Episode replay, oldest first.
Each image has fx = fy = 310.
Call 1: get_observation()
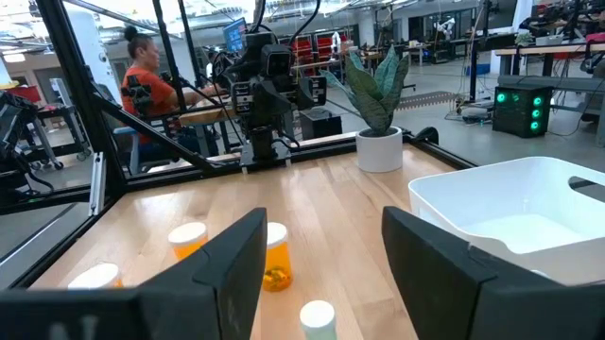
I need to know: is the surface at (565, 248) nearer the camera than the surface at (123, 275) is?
yes
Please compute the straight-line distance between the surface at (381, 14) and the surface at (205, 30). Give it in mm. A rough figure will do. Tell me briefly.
About 2463 millimeters.
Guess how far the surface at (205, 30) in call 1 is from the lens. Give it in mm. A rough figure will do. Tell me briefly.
The depth is 3736 millimeters.
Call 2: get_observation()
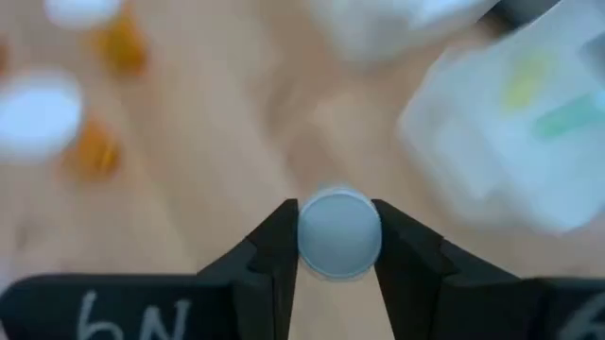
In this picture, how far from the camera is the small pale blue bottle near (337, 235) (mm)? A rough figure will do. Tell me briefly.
The camera is 88 millimeters from the small pale blue bottle near (337, 235).
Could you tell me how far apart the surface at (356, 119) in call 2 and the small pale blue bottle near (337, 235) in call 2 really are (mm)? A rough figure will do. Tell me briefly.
Close to 208 millimeters.
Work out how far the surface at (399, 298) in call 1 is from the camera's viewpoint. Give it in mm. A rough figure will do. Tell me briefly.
I'd estimate 321 millimeters.
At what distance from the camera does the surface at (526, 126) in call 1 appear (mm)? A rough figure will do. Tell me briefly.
It's roughly 3150 millimeters from the lens.
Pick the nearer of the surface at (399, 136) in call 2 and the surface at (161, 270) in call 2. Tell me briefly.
Going with the surface at (161, 270) in call 2.
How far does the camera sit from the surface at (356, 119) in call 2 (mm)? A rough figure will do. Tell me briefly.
Around 281 millimeters.
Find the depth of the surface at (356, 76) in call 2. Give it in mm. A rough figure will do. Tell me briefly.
It's 298 millimeters away.
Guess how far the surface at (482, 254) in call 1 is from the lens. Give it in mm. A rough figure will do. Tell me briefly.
The camera is 70 millimeters from the surface at (482, 254) in call 1.
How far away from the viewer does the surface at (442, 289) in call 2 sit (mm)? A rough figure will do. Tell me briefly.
The surface at (442, 289) in call 2 sits about 61 millimeters away.
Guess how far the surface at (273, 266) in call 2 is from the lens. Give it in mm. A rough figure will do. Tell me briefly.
It's about 69 millimeters away.
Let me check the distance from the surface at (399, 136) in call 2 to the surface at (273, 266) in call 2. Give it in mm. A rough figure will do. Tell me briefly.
Estimated: 239 millimeters.
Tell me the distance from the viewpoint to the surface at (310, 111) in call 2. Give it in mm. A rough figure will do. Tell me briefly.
Close to 277 millimeters.
